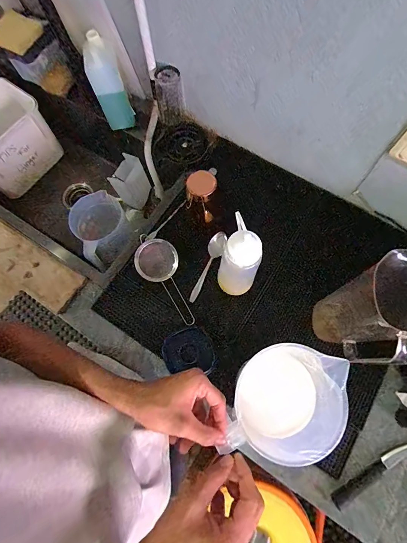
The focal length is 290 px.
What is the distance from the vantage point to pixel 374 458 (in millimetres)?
562

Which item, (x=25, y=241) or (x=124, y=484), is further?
(x=25, y=241)

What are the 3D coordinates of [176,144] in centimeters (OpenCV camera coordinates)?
(-7.0, -33.1, 74.6)

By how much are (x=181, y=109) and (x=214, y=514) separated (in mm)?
819

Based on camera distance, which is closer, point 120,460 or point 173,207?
point 120,460

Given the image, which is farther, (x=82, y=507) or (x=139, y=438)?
(x=139, y=438)

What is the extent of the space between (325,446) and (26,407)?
35.8 cm

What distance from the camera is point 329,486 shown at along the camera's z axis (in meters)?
0.550

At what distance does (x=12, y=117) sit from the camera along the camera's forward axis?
3.048 ft

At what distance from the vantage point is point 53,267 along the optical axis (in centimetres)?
68.1

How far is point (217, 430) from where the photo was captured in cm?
37.0

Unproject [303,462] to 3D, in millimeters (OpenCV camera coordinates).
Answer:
(127, 240, 371)

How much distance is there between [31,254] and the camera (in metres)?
0.694

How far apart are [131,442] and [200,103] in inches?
29.72

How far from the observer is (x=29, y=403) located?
0.310 meters

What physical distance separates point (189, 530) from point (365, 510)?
425 millimetres

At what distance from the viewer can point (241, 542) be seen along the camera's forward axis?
0.309 meters

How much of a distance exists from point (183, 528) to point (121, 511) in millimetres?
126

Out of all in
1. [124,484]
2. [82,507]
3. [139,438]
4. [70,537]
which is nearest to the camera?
[70,537]

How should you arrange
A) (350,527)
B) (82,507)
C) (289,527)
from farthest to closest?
1. (289,527)
2. (350,527)
3. (82,507)

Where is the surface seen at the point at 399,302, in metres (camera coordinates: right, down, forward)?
(0.294, 0.046, 0.432)

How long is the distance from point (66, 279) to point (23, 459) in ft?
1.423

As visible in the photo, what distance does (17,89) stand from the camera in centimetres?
87.2
